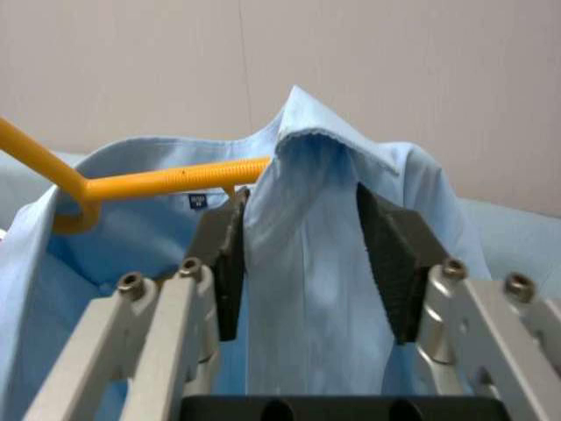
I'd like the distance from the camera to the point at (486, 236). 0.501 metres.
